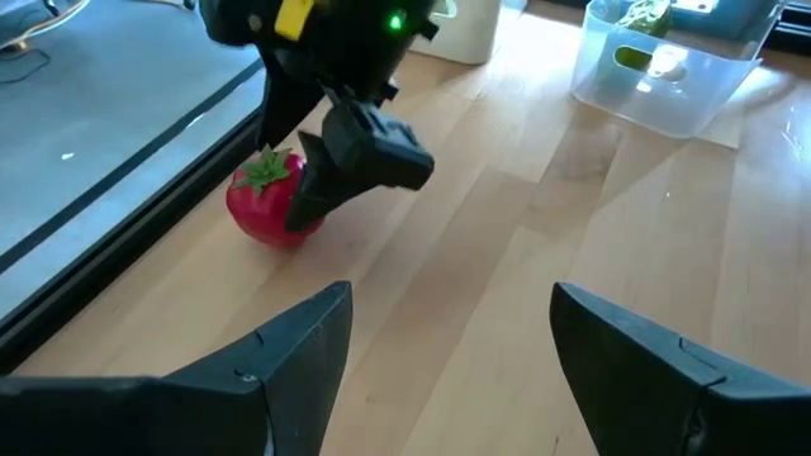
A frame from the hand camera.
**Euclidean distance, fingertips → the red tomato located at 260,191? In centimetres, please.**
Roughly 19 centimetres.

